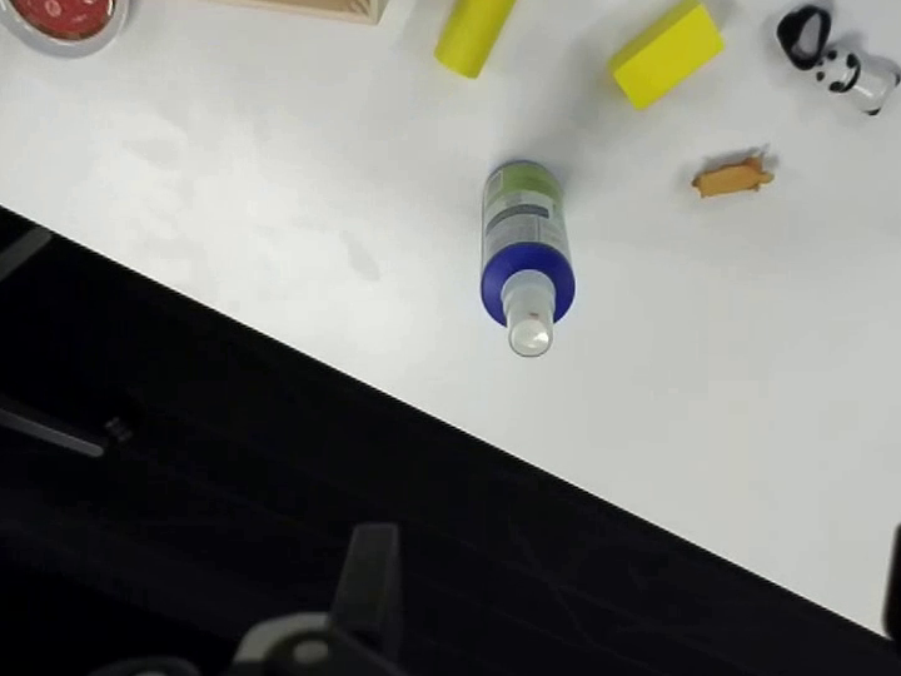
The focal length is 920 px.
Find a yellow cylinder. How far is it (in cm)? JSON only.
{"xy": [459, 46], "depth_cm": 51.4}
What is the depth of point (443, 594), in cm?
178.9
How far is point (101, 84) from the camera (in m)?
0.558
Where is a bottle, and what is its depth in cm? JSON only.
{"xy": [526, 272], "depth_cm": 46.3}
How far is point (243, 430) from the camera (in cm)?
156.2
